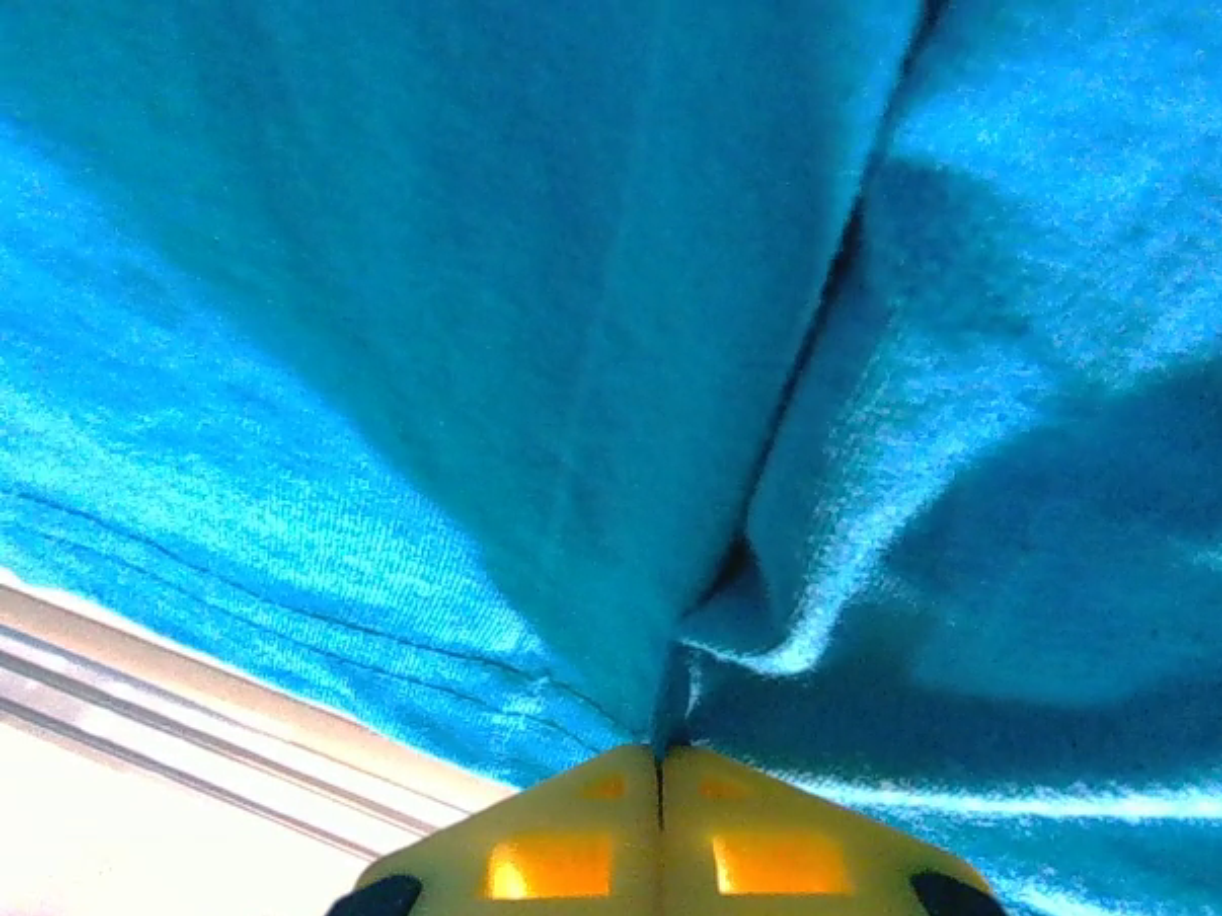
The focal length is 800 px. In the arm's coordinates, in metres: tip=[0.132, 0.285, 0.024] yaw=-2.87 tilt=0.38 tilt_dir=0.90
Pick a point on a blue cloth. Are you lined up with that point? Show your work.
Blue cloth: at (467, 355)
Going straight down, the gripper lands at: (679, 743)
Error right in the image ≈ -0.024 m
Error up in the image ≈ 0.047 m
Image right, in the arm's axes = (cos(yaw), sin(yaw)) = (cos(-2.87), sin(-2.87)) = (-0.963, -0.268)
Image up, in the arm's axes = (-sin(yaw), cos(yaw)) = (0.268, -0.963)
Move = error right × image right + error up × image up = -0.024 × (-0.963, -0.268) + 0.047 × (0.268, -0.963) = (0.036, -0.039) m
New position = tip + move = (0.132, 0.285) + (0.036, -0.039) = (0.168, 0.246) m
Length of the move = √(0.036² + (-0.039)²) = 0.053 m
Lined up (within 0.02 m)? 0.053 ≥ 0.02, so no
